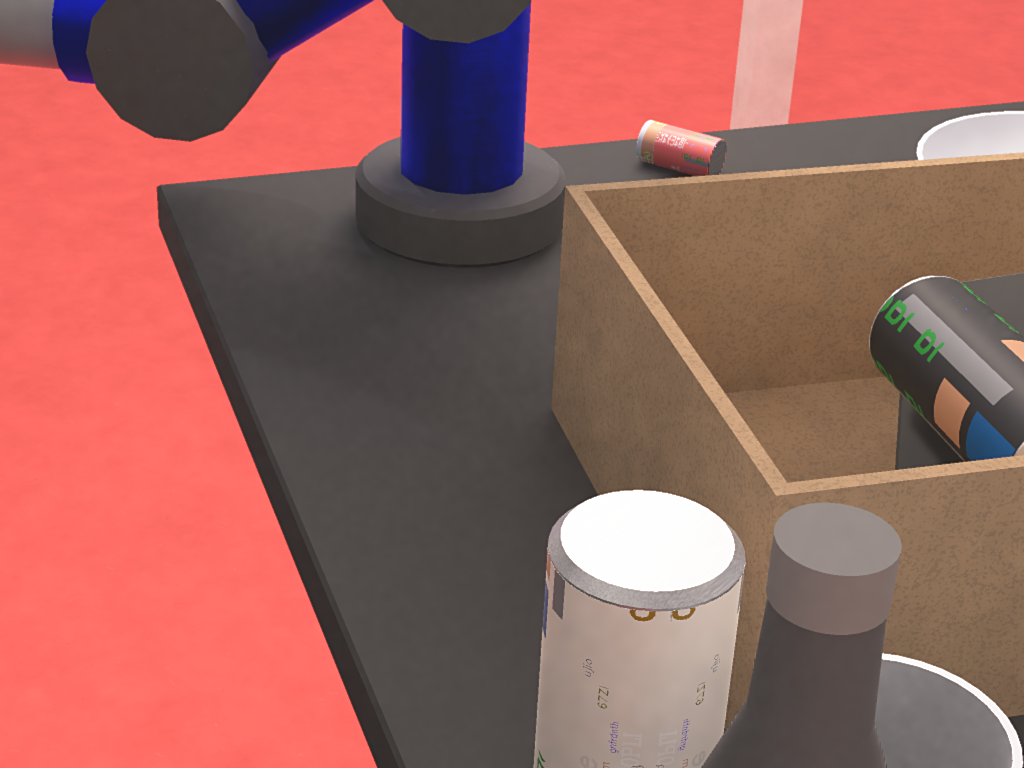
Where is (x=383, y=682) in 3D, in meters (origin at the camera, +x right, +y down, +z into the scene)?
(-0.051, 0.118, 0.760)

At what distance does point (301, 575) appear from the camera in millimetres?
860

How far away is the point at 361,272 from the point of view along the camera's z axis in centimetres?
106.1

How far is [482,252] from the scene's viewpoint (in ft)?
3.491

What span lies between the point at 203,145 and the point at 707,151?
2040mm

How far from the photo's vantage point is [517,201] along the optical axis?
106.7 cm

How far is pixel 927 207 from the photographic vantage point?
935mm

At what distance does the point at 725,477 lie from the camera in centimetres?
71.7

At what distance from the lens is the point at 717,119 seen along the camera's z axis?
3289mm

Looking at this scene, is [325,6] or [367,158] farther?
[367,158]

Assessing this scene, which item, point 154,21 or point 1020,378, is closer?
point 1020,378

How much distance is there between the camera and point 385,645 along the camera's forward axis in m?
0.780

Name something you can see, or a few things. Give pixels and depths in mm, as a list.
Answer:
- battery (680, 149): 1180 mm

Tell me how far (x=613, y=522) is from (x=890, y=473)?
4.27 inches

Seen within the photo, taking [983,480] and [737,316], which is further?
[737,316]

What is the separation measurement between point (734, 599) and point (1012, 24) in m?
3.360

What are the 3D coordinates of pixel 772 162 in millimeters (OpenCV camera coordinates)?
(165, -140, 1216)

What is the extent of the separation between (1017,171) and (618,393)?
250 millimetres
